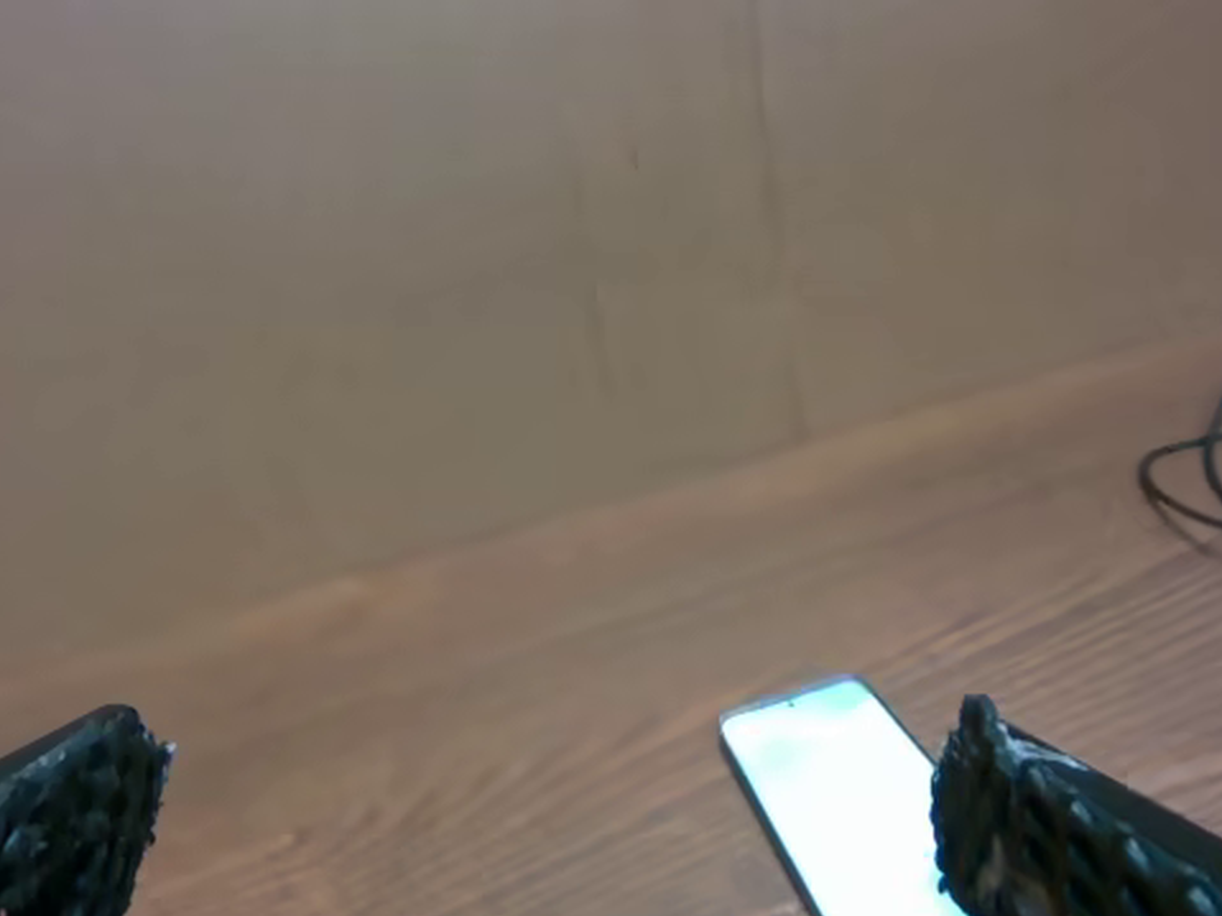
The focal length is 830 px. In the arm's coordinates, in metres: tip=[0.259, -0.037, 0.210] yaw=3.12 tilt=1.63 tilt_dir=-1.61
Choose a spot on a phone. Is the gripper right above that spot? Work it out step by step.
Phone: at (830, 764)
Spot straight below the gripper: below the image
Error right in the image ≈ 0.078 m
Error up in the image ≈ 0.207 m
Image right, in the arm's axes = (cos(yaw), sin(yaw)) = (cos(3.12), sin(3.12)) = (-1.000, 0.022)
Image up, in the arm's axes = (-sin(yaw), cos(yaw)) = (-0.022, -1.000)
Move = error right * image right + error up * image up = 0.078 * (-1.000, 0.022) + 0.207 * (-0.022, -1.000) = (-0.083, -0.205) m
Goal = tip + move = (0.259, -0.037) + (-0.083, -0.205) = (0.176, -0.242) m
Distance to move = sqrt((-0.083)^2 + (-0.205)^2) = 0.221 m
Lined up (within 0.02 m)? 0.221 >= 0.02, so no
